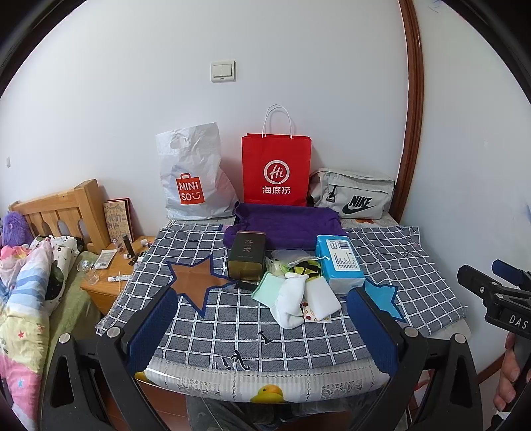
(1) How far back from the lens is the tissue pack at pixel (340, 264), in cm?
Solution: 43.4 cm
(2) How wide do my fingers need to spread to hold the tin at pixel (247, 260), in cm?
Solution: 7.8 cm
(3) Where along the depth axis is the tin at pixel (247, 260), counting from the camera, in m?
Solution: 0.438 m
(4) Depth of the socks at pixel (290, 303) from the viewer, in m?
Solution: 0.359 m
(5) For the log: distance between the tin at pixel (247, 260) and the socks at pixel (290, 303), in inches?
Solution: 5.3 in
